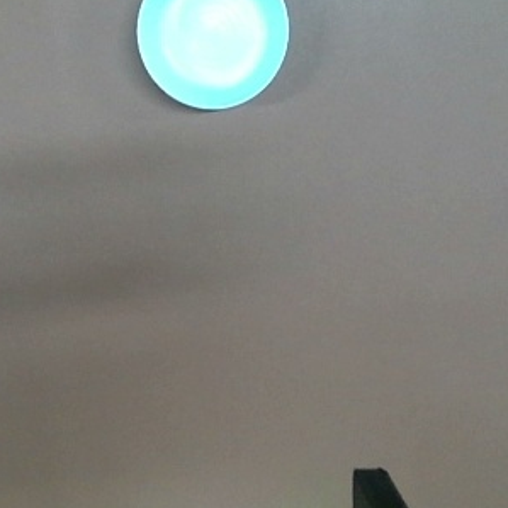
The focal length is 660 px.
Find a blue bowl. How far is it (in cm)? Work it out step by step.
Position in the image: (214, 31)
Edge pixels: (136, 30), (289, 30)
Apparent size = 289 − 136 = 153 px
Actual size ≈ 12.4 cm
Distance = focal length × actual size / apparent size = 660 × 12.4 / 153 = 53.5 cm
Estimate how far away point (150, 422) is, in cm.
66.2
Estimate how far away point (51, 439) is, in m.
0.670
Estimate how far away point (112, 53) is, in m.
0.563
